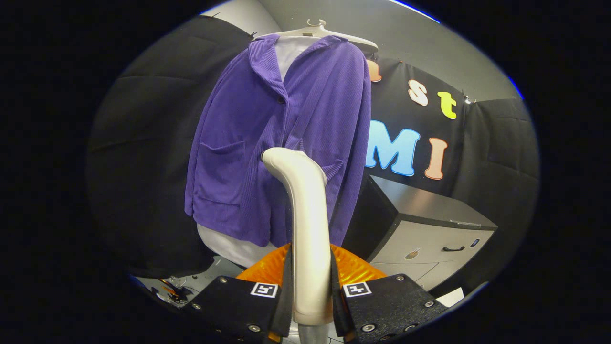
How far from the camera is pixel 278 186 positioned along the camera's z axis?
25.7cm

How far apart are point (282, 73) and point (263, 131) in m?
0.158

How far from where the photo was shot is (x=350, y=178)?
0.967 feet

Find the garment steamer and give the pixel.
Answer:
(305,220)

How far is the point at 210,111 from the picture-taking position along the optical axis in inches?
10.55

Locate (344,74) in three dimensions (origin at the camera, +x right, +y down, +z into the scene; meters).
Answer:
(0.070, -0.242, 0.245)

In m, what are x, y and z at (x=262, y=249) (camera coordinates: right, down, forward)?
(-0.103, 0.178, 0.295)

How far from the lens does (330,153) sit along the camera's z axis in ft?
0.905

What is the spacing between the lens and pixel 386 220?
28.3 cm

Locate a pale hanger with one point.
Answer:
(317, 31)

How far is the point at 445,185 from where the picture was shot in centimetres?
76.1

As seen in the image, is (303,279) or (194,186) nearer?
(303,279)

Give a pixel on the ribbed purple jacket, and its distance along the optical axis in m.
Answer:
[267,143], 0.255 m

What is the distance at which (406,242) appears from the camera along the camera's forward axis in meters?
0.266

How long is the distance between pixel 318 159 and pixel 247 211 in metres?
0.171

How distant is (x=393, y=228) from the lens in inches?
10.11

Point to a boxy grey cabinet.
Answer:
[429, 224]

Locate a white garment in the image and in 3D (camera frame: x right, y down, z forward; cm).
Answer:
(234, 246), at (-18.5, 18.9, 31.3)

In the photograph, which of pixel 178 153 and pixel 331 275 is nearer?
pixel 331 275

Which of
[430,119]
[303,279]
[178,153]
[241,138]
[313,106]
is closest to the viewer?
[303,279]

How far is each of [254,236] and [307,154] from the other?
20.7 cm

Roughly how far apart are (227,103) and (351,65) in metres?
0.280
